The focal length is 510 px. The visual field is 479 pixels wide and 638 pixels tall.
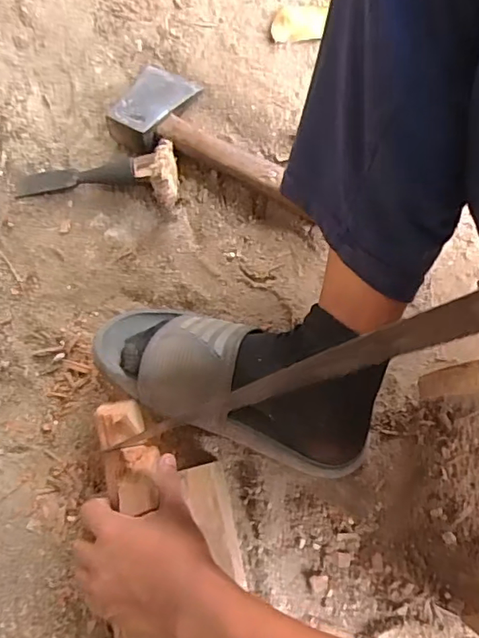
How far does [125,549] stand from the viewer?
0.37 metres

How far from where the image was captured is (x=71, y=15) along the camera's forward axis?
61.4 centimetres

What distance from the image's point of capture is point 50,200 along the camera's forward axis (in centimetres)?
57.1

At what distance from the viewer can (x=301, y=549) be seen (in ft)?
1.59

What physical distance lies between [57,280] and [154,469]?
0.807 ft

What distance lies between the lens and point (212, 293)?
1.769ft

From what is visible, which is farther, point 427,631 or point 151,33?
point 151,33

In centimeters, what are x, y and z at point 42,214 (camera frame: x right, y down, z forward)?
(-21.9, -11.6, 56.9)

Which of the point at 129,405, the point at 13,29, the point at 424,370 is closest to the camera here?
the point at 129,405

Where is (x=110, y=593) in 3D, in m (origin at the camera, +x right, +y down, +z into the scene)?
(-0.093, 0.198, 0.367)

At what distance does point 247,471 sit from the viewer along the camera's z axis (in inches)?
19.49

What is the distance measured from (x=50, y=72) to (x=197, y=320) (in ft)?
1.22

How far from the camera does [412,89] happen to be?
31.6 cm

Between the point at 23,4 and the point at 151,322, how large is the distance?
435 mm

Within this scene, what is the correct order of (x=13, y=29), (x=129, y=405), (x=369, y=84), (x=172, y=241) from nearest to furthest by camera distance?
(x=369, y=84)
(x=129, y=405)
(x=172, y=241)
(x=13, y=29)

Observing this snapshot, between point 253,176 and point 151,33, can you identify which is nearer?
point 253,176

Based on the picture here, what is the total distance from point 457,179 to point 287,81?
31.1 centimetres

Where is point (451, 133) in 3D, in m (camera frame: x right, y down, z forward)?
(0.134, -0.117, 0.322)

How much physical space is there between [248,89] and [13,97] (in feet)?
0.90

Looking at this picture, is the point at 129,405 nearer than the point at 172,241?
Yes

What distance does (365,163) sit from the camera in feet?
1.15

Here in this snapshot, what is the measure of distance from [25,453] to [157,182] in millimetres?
304

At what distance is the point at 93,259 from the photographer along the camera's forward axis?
1.846 feet
